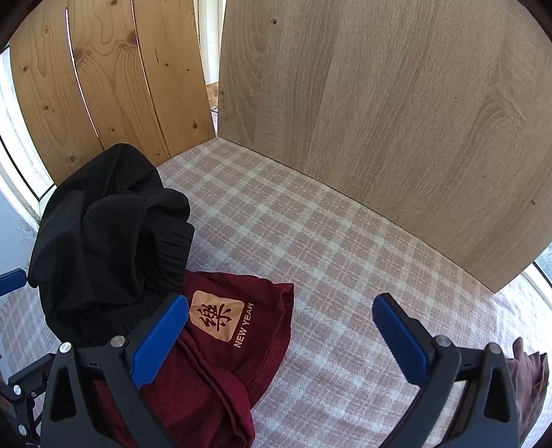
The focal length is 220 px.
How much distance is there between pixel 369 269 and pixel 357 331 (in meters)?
0.071

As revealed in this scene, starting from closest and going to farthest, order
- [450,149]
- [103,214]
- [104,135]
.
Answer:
[103,214] < [450,149] < [104,135]

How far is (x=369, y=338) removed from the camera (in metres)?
0.180

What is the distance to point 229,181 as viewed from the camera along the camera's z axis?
28.3 cm

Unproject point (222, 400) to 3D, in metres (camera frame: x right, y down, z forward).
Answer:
(-0.040, 0.130, 0.121)

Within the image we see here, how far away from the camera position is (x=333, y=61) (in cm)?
17.5

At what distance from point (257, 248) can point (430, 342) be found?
190mm

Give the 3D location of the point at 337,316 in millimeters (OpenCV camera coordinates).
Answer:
(59, 89, 193)

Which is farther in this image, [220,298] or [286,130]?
[286,130]

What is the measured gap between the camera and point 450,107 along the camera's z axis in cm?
13.5

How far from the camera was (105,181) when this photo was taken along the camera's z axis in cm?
17.8

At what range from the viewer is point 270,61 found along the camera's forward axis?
0.690 ft

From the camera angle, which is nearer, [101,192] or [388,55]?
[388,55]

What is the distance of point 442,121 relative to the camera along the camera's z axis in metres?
0.149

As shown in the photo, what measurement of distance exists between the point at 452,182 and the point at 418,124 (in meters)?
0.072

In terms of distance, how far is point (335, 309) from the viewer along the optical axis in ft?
0.644

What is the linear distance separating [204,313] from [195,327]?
1.5 centimetres

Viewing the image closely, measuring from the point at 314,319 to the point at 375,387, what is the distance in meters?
0.097

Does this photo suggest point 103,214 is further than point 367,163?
No

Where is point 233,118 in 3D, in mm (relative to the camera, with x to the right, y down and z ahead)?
(-63, -157, 297)

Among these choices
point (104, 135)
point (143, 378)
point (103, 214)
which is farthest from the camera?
point (104, 135)

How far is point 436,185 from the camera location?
0.620 ft

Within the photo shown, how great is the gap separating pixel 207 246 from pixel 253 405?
165mm
